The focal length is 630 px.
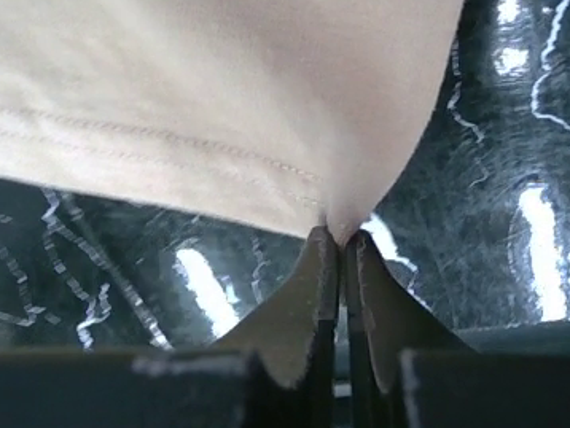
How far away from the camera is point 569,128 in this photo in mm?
131

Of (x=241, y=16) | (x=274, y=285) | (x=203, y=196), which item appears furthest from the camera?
(x=274, y=285)

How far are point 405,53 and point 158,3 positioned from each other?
0.05 metres

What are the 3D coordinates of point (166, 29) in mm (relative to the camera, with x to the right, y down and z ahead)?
(-24, -38, 129)

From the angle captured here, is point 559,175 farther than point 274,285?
No

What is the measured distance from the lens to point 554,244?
152mm

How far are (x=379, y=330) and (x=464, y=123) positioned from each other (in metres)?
0.07

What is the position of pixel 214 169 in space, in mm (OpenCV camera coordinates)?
(-16, -11, 150)

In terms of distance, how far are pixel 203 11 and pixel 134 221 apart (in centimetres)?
6.8

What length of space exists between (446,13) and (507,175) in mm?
44

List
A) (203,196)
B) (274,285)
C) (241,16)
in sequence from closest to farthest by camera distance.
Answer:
(241,16), (203,196), (274,285)

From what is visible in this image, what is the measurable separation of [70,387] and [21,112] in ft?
0.42

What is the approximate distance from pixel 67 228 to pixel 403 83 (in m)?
0.10

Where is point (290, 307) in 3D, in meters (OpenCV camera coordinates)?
(0.001, 0.014, 0.099)

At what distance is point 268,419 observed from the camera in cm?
4.4

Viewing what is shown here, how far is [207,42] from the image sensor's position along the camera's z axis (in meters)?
0.13

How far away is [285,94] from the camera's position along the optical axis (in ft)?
0.43

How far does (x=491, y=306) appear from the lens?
17.0cm

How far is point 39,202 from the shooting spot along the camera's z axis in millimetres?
174

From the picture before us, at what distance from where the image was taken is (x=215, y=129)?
0.14 meters

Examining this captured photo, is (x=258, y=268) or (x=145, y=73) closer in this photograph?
(x=145, y=73)

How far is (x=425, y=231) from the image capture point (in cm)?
15.7

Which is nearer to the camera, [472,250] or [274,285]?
[472,250]
